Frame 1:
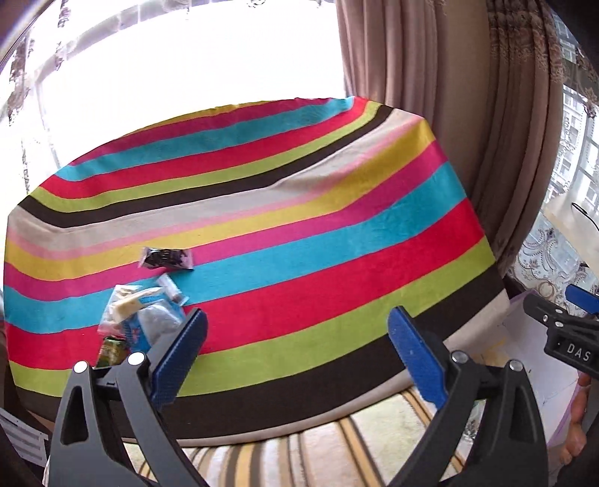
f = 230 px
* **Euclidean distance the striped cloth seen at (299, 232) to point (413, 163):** 0.230 m
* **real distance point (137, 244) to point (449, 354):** 0.434 m
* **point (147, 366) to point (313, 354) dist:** 0.176 m
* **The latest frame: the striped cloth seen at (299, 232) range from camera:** 0.349 m
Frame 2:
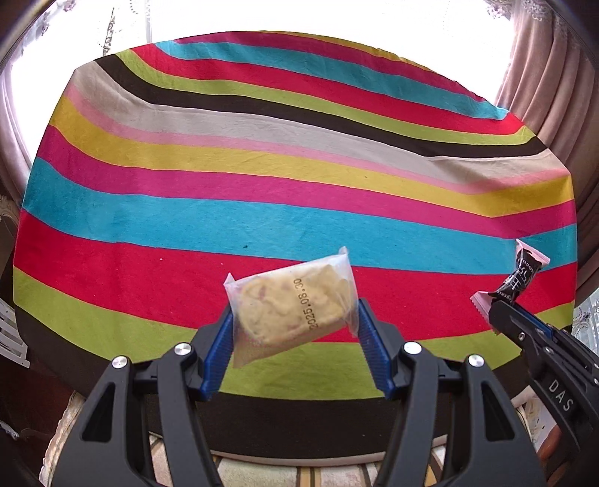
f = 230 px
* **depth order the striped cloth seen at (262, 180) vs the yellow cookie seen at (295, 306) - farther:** The striped cloth
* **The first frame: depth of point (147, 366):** 0.061 m
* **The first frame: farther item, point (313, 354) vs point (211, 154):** Point (211, 154)
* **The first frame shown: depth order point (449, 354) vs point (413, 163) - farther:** Point (413, 163)
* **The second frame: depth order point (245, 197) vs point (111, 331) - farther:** Point (245, 197)
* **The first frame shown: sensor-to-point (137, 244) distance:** 0.333 m
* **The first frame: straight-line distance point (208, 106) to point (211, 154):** 0.168 m
